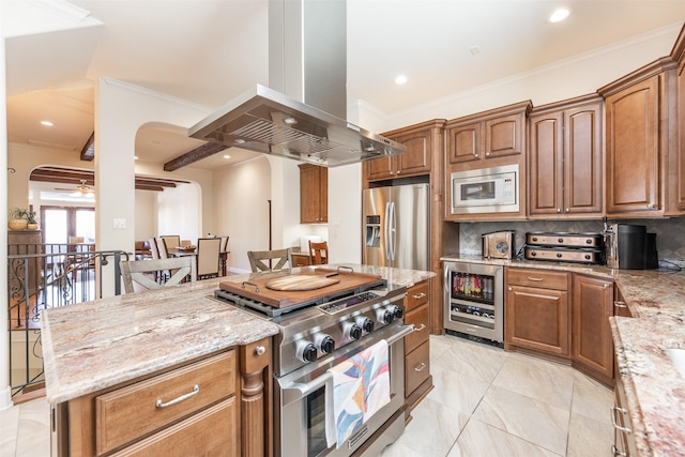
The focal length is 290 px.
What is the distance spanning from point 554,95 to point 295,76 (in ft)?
9.45

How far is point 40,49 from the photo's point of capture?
238 cm

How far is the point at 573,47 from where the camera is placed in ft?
8.87

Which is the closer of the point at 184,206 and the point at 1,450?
the point at 1,450

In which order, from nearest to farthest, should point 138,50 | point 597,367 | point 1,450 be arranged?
point 1,450, point 597,367, point 138,50

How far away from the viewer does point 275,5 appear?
1.77m

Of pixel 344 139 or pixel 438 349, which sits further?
pixel 438 349

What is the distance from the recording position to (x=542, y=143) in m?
2.81

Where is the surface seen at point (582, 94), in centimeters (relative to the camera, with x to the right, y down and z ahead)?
(235, -131, 284)

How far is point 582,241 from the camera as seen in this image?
260 cm

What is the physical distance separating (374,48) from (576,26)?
65.7 inches

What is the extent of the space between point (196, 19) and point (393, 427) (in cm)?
323

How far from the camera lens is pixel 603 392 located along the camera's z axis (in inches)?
84.7

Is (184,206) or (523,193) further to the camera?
(184,206)

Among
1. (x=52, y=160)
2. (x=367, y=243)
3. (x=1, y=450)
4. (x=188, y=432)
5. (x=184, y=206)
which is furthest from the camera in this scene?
(x=184, y=206)

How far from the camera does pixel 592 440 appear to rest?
1686mm

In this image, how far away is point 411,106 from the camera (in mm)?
3967

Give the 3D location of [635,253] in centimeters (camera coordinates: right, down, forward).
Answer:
(233, 20, 231)

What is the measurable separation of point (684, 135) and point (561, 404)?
1.90m

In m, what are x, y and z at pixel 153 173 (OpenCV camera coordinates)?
(-4.74, -1.37, 7.29)

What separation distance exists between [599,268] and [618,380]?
1.84 metres

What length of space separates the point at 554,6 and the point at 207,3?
258 centimetres

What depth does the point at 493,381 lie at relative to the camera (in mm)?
2320
